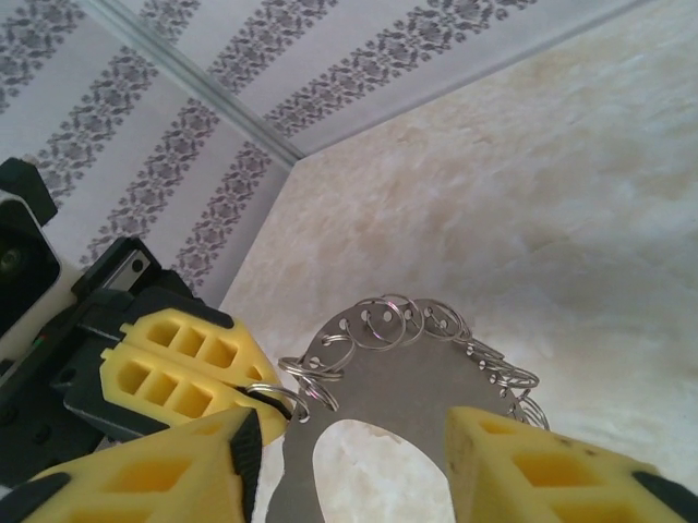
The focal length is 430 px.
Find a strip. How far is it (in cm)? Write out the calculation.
Pixel: (156, 182)
Endpoints: (136, 180), (167, 201)
Span in the image = sqrt((167 - 136)**2 + (201 - 180)**2) = 37 px
True span ~ 6.4 cm
Distance = focal length * true span / span in the image = 430 * 6.4 / 37 = 74.4 cm
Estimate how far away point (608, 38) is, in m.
0.40
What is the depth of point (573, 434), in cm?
25.2
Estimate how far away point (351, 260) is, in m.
0.54
